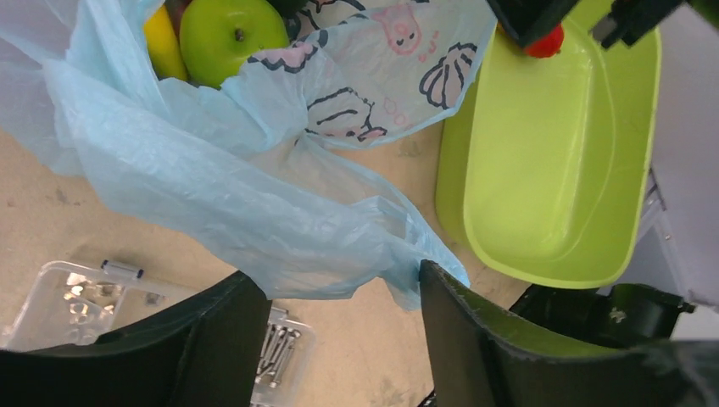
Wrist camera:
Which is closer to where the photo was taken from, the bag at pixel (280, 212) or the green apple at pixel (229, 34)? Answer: the bag
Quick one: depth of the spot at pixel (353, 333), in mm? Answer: 369 mm
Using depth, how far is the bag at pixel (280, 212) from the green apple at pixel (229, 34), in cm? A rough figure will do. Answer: 19 cm
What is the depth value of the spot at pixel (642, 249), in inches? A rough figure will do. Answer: 23 in
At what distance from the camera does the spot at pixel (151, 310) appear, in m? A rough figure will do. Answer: 0.29 m
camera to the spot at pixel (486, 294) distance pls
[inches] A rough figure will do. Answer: 18 in
